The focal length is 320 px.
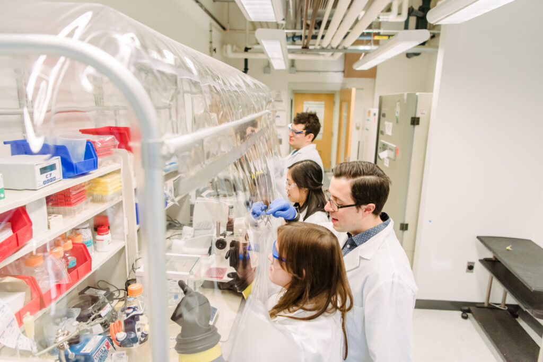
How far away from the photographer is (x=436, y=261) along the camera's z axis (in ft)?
9.86

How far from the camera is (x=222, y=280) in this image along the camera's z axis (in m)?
1.08

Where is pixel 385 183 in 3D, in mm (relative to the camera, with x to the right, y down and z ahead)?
(477, 11, 1362)

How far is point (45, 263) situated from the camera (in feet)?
4.55

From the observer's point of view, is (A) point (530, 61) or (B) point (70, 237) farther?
(A) point (530, 61)

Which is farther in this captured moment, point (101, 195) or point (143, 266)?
point (101, 195)

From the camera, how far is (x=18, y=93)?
1337 mm

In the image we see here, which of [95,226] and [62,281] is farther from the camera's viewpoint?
[95,226]

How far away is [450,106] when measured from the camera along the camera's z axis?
2713mm

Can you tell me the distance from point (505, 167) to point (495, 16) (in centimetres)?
123

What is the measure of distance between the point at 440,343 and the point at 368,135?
3.04m

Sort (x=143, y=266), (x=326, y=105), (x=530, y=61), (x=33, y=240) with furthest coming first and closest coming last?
(x=326, y=105) → (x=530, y=61) → (x=33, y=240) → (x=143, y=266)

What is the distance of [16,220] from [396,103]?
3.41 metres

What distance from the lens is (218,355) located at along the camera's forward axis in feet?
2.37

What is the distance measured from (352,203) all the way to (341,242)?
0.26 m

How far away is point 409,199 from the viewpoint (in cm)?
328

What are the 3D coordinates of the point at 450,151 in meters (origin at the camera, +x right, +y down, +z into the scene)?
(1.55, -0.25, 2.79)

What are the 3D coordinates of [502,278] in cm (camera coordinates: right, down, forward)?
(189, 80, 266)

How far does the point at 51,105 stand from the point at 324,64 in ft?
18.5

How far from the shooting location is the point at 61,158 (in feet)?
4.63

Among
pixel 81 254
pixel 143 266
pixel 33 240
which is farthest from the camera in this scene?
pixel 81 254

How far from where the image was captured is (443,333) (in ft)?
9.20

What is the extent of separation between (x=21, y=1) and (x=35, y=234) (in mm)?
890
